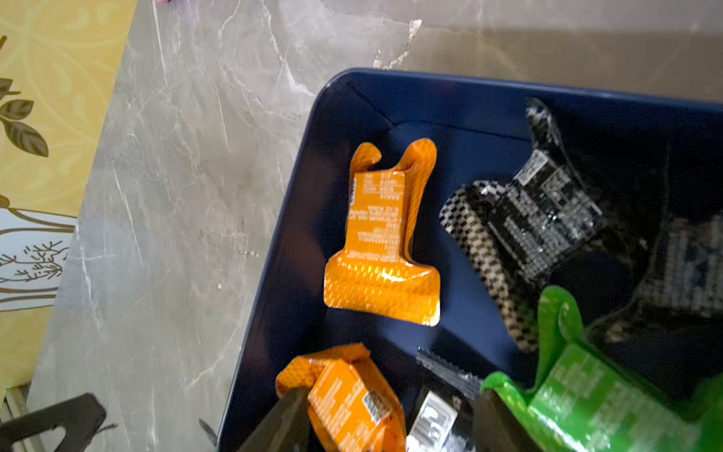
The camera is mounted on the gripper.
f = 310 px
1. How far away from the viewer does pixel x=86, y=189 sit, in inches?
15.8 in, roughly.
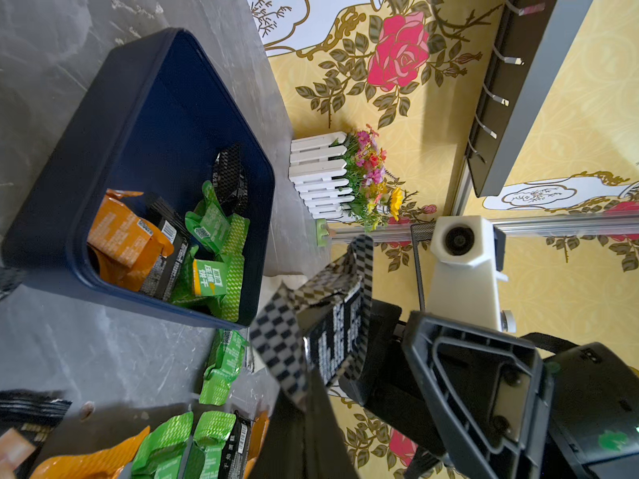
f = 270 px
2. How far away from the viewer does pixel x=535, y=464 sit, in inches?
5.3 in, roughly.
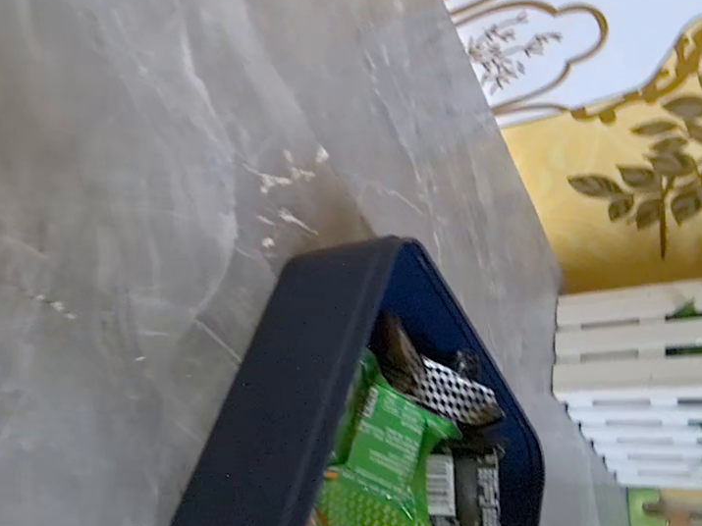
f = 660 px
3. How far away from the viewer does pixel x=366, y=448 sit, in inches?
12.1 in, roughly.
